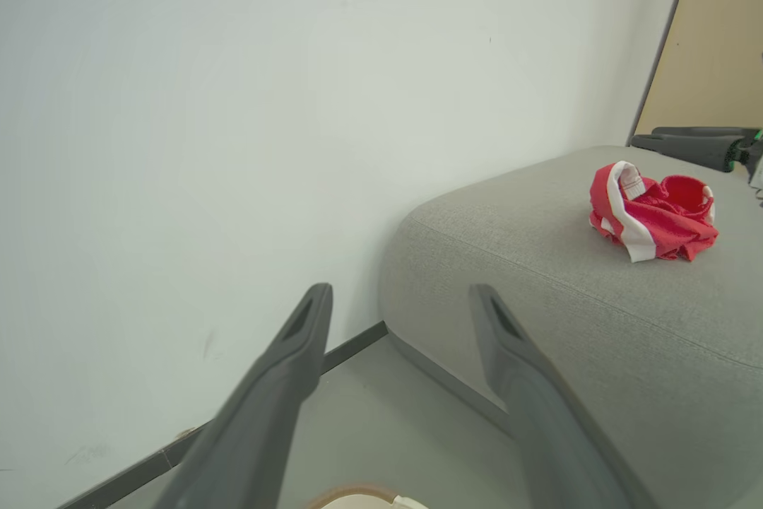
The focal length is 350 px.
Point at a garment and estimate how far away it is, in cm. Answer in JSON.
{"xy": [651, 214], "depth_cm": 39.7}
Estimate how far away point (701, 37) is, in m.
1.35
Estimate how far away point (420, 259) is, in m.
0.54
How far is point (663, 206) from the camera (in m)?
0.41
